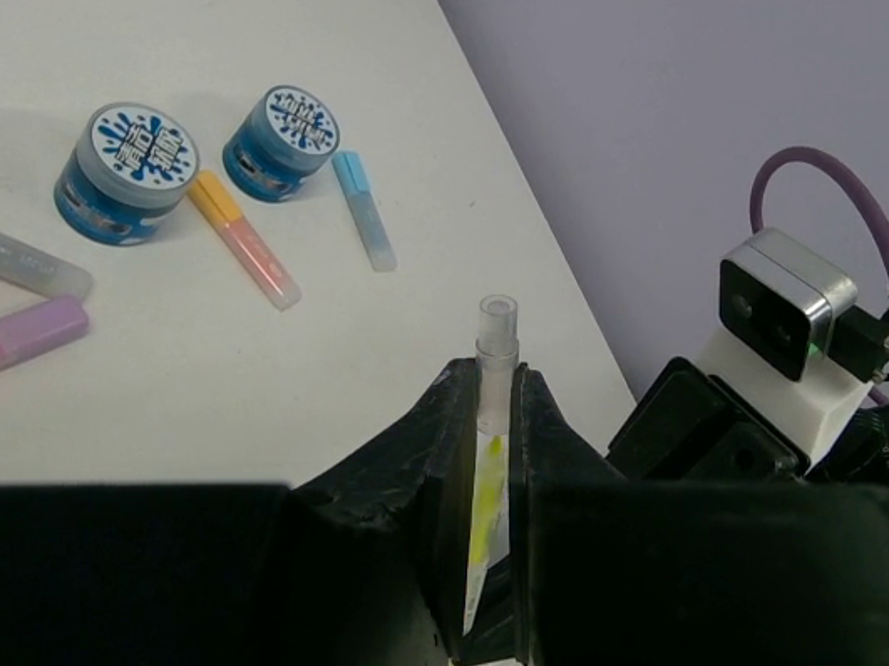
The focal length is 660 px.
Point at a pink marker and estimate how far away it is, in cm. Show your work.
Pixel: (15, 338)
Edges: (22, 310), (39, 355)
Apparent span = √((39 - 22)² + (355 - 310)²) = 48 px
Physical span ≈ 2.6 cm
Depth = focal length · physical span / apparent span = 660 · 2.6 / 48 = 35.8 cm
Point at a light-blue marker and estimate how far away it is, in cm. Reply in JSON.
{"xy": [347, 166], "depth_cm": 58.7}
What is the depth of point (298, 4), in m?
0.65
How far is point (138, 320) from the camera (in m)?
0.42
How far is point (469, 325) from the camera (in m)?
0.64
